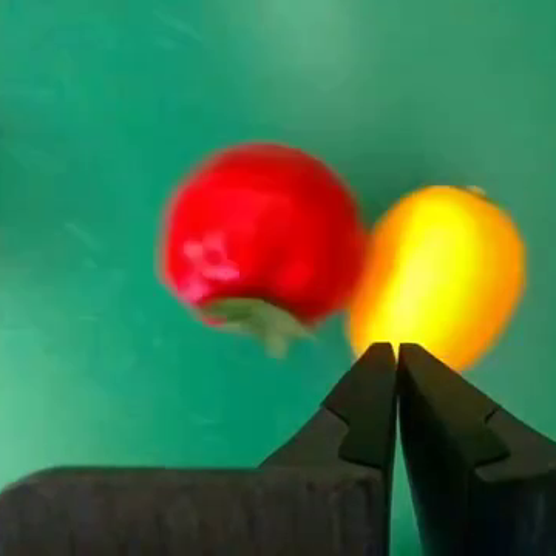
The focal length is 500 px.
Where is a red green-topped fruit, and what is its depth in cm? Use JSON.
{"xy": [261, 233], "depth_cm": 14.9}
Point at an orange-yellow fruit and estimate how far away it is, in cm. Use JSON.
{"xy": [440, 278], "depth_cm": 16.5}
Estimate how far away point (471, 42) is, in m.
0.20
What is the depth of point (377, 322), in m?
0.17
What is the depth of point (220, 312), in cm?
15.5
